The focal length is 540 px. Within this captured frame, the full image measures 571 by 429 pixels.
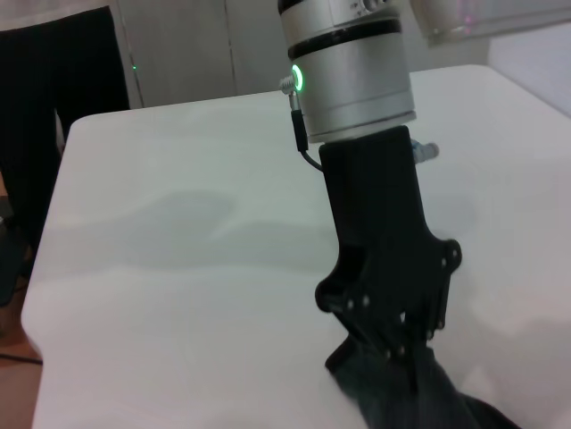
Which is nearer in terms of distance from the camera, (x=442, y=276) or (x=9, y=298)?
(x=442, y=276)

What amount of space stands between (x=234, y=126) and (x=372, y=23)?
1.391 ft

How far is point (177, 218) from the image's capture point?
0.513m

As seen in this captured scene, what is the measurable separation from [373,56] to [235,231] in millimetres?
264

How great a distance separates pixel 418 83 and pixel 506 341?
18.27 inches

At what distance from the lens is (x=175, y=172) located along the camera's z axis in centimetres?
58.2

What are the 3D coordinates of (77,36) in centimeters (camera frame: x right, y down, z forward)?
(-47.6, -39.9, 121.2)

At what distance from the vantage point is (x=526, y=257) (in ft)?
1.487

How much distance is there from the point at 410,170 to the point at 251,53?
1.528 meters

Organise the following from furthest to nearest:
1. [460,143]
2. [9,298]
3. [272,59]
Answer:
[272,59] → [9,298] → [460,143]

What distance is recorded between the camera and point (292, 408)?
0.342m

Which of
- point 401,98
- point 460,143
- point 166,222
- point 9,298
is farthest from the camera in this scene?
point 9,298

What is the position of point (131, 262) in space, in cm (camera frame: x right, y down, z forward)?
(-13.6, 4.0, 46.3)

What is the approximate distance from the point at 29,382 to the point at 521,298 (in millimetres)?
1249

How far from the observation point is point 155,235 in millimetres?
491

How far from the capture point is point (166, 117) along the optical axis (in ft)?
2.291

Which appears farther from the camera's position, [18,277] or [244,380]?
[18,277]

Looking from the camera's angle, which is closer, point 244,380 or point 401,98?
point 401,98

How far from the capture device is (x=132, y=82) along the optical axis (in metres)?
1.720

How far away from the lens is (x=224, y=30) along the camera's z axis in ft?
5.476

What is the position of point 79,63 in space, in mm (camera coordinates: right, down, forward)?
(-482, -348, 1241)

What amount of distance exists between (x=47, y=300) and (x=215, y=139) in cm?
28.4

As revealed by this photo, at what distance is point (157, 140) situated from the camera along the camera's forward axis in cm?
64.4
